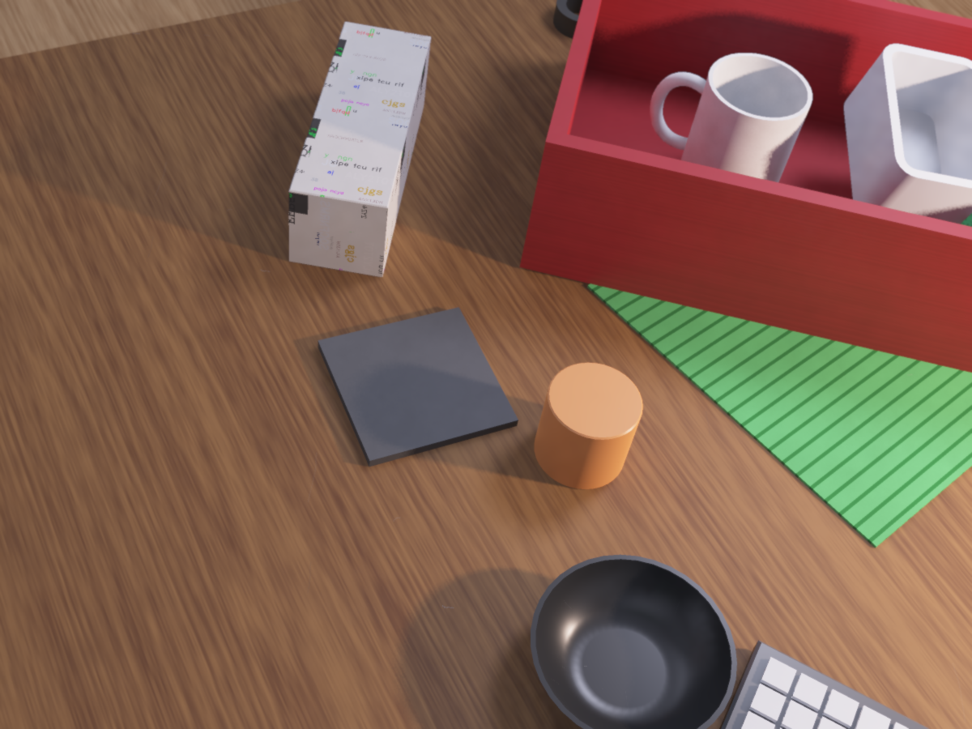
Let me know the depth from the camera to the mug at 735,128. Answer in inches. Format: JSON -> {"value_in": 35.1}
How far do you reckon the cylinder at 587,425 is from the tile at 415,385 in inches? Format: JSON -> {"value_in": 5.1}
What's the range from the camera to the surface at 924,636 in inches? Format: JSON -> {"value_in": 29.4}
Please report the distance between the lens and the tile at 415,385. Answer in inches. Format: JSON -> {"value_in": 31.9}
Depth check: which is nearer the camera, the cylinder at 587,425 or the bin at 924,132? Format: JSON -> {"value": "cylinder"}
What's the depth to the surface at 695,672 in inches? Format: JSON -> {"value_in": 27.6}
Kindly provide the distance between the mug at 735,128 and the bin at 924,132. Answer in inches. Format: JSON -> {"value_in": 6.8}
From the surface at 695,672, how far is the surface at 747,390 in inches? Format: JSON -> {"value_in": 8.9}
